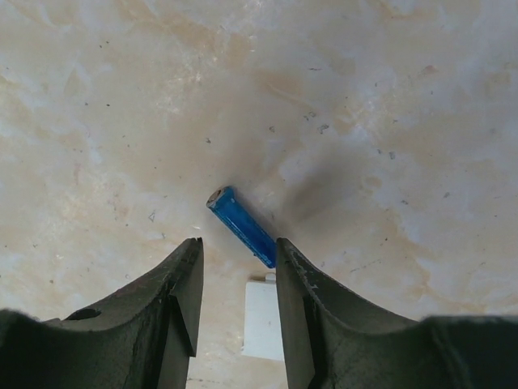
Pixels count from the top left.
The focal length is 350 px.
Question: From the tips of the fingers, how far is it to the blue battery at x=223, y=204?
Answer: 1.8 cm.

